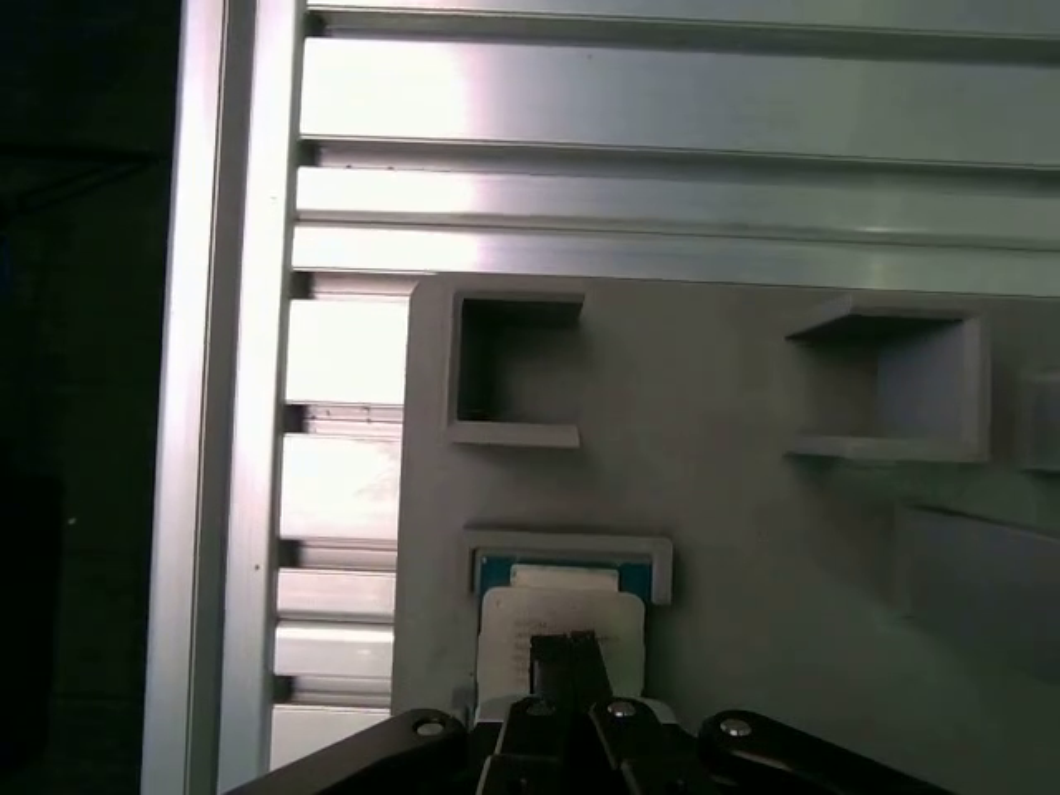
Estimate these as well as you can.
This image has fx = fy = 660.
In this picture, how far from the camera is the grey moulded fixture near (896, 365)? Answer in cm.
17.7 cm
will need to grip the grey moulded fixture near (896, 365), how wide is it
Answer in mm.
48 mm
